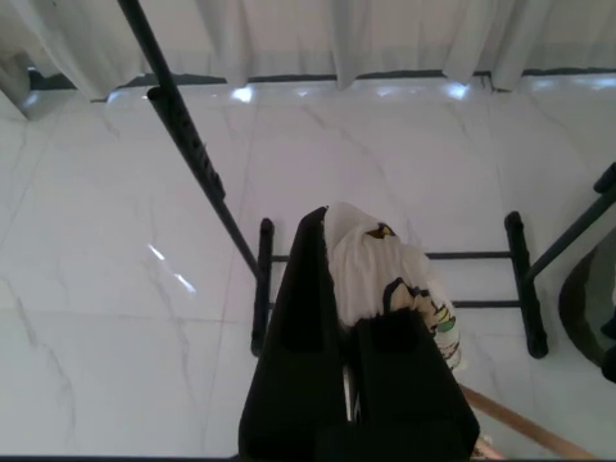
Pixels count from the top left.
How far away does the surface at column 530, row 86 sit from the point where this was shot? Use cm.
144.2 cm.
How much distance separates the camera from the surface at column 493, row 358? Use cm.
105.6 cm.
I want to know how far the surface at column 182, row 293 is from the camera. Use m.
1.201 m.
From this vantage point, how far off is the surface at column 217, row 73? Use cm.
152.9 cm.
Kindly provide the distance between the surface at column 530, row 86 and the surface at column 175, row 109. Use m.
1.327 m.
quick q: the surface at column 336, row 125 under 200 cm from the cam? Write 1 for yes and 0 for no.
1
